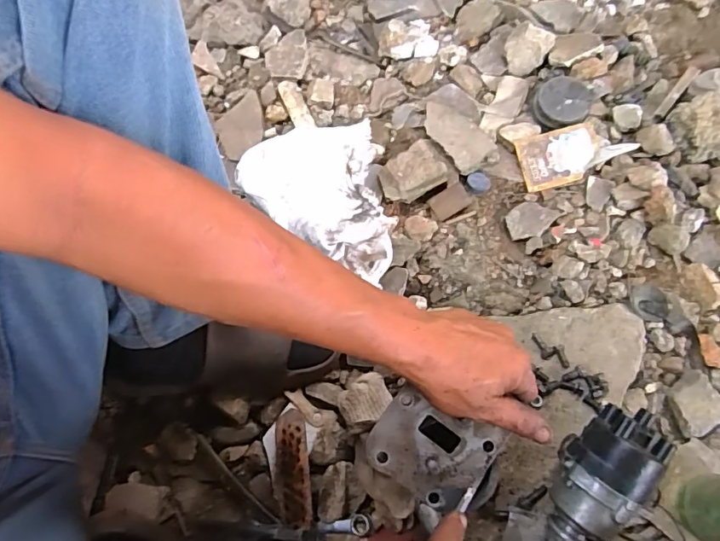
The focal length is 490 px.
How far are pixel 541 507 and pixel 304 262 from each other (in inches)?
14.72

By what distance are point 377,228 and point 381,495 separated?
0.883 feet

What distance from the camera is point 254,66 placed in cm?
72.4

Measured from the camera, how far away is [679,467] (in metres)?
0.495

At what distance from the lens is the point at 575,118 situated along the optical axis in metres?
0.643

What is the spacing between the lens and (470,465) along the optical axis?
1.281ft

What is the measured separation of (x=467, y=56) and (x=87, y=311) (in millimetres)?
598

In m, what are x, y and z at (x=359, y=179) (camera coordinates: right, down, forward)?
(-0.001, -0.105, 0.569)

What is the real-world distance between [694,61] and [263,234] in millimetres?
696

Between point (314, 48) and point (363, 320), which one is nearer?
point (363, 320)

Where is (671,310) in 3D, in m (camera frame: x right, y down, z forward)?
(0.359, 0.046, 0.568)

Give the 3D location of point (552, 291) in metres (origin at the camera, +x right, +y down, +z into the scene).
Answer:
(0.229, 0.025, 0.586)

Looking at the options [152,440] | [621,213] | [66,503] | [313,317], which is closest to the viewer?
[313,317]

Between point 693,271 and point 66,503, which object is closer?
point 66,503

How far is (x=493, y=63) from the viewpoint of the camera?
27.40 inches

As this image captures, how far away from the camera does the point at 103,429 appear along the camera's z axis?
564 millimetres

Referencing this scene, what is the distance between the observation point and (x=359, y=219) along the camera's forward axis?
528 millimetres

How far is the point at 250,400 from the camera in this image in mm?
550

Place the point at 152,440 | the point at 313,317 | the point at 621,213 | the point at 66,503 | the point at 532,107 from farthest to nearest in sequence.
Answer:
the point at 532,107, the point at 621,213, the point at 152,440, the point at 66,503, the point at 313,317

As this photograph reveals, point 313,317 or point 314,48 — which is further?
point 314,48

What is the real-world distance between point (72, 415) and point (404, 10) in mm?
684

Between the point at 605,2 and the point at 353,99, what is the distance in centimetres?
41.1

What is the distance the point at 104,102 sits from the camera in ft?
0.932
